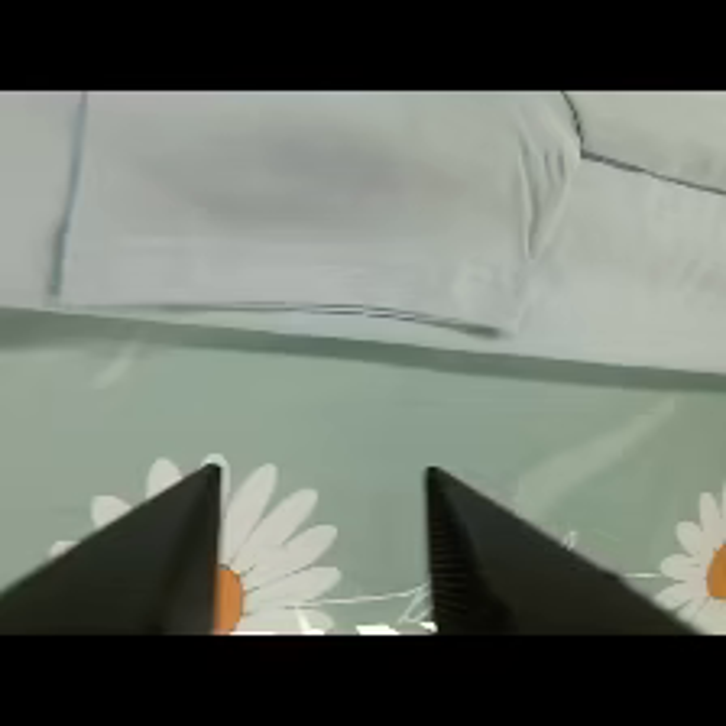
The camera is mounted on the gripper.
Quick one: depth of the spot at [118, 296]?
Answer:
The picture puts the spot at [118, 296] at a depth of 25.4 cm.
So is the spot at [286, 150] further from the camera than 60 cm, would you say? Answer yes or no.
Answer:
No.
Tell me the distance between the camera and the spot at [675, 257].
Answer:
In this image, the depth of the spot at [675, 257] is roughly 36.4 cm.
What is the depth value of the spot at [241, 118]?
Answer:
The scene depth at the spot at [241, 118] is 26.0 cm.
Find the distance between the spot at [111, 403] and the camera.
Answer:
The spot at [111, 403] lies at roughly 26.0 cm from the camera.
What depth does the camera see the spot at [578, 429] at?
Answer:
From where the picture was taken, the spot at [578, 429] is about 36.0 cm away.
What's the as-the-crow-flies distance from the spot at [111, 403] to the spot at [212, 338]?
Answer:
A string stretched from the spot at [111, 403] to the spot at [212, 338] would measure 4.0 cm.
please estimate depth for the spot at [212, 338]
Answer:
Judging by eye, the spot at [212, 338] is 27.1 cm from the camera.
